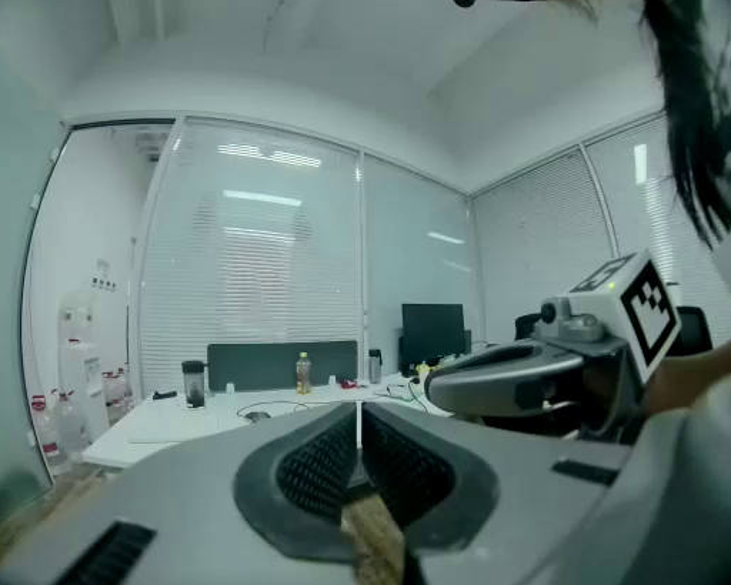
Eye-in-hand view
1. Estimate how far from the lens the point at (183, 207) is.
3.0 ft.
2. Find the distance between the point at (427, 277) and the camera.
5.4 ft.
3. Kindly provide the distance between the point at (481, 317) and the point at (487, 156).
5.4 ft.
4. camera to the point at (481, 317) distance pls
6.4 ft.
